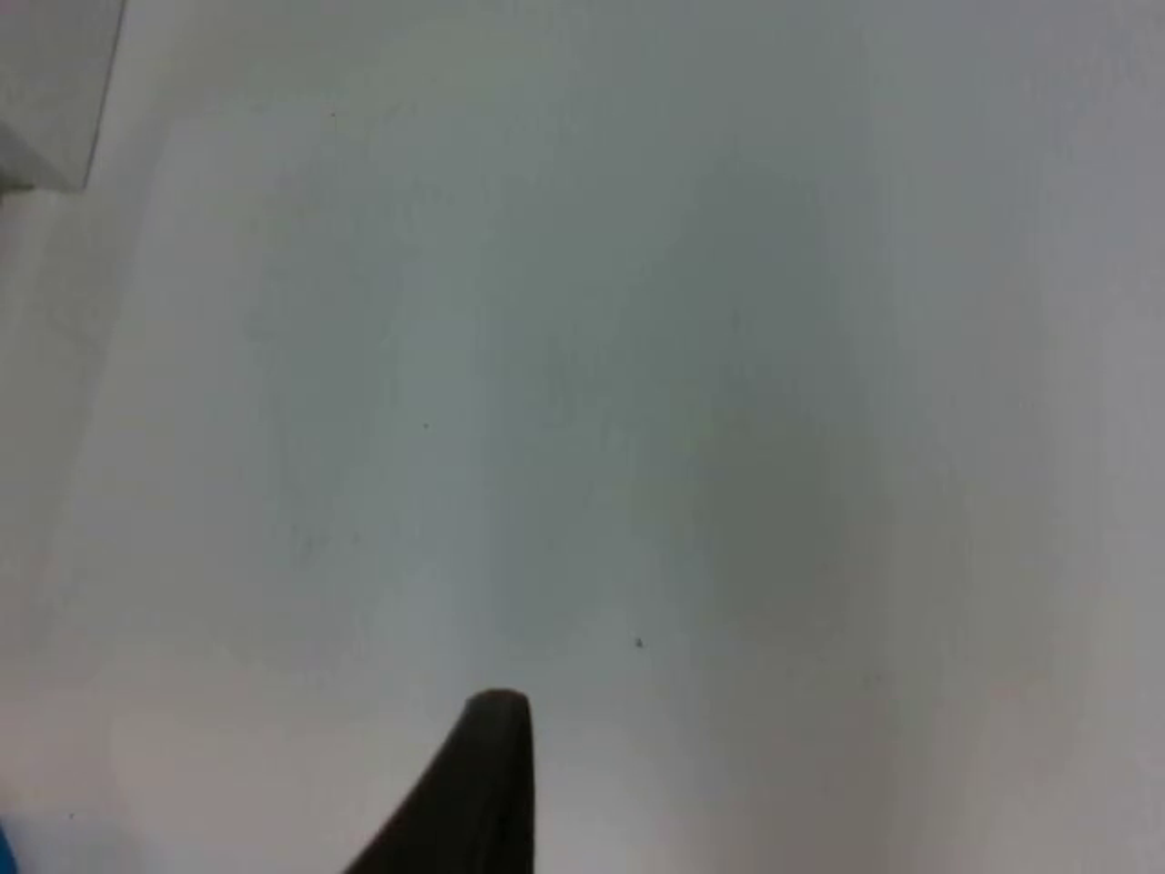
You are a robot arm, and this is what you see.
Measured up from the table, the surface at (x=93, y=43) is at 20 millimeters.
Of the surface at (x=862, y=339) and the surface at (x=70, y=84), the surface at (x=70, y=84) is higher.
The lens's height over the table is 357 millimeters.
